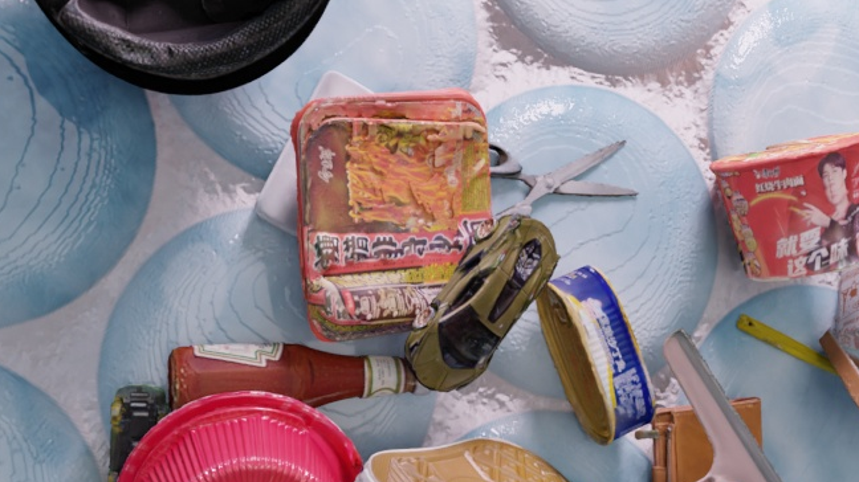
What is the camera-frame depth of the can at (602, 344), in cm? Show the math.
Edge pixels: (564, 274), (627, 434)
Physical size parallel to the image plane ≈ 14.5 cm
Size in the image = √((627 - 564)² + (434 - 274)²) = 172 px
Focal length ≈ 1220 px
Depth = focal length × physical size / size in the image = 1220 × 14.5 / 172 = 102.8 cm
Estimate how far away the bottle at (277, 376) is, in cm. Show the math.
Edge pixels: (168, 378), (413, 375)
Physical size parallel to the image plane ≈ 19.2 cm
Size in the image = √((413 - 168)² + (378 - 375)²) = 245 px
Depth = focal length × physical size / size in the image = 1220 × 19.2 / 245 = 95.6 cm
